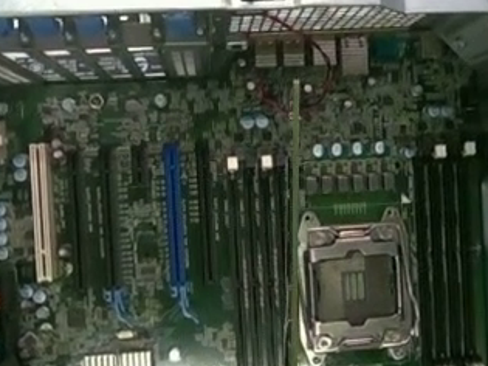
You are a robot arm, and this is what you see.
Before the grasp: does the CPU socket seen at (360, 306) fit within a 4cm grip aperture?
No.
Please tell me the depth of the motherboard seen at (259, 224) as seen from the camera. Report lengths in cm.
40.1
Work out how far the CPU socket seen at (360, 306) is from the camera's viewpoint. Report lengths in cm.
40.6
